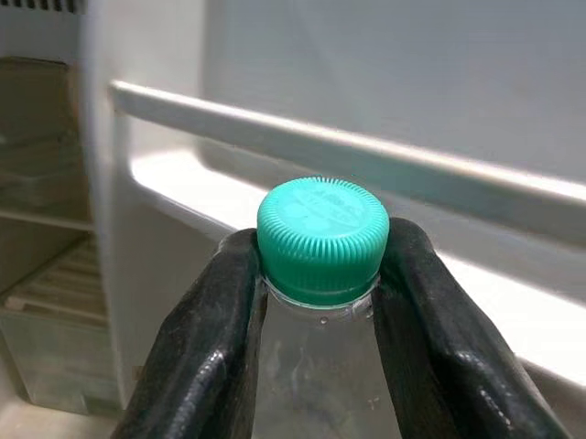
Is it the surface at <27, 306> or the surface at <105, 36> that's farther from the camera? Answer: Farther: the surface at <27, 306>
The surface at <352, 290> is how far from the camera? Answer in inches. Answer: Its depth is about 3.1 inches.
does the surface at <266, 257> exceed 6 inches in distance from the camera
Reply YES or NO. Answer: NO
Give me the range from the camera to the surface at <140, 198>. Answer in inches. Answer: About 7.6 inches from the camera.
Hey, which is nearer the camera, the surface at <369, 311> or the surface at <439, 318>? Answer: The surface at <439, 318> is in front.
dist the surface at <140, 198> to the surface at <27, 306>? Answer in inches. Answer: About 20.9 inches, straight-line.
Based on this photo, what's the distance between the surface at <369, 311> and the surface at <105, 36>? Answer in inches. Answer: Approximately 6.8 inches.
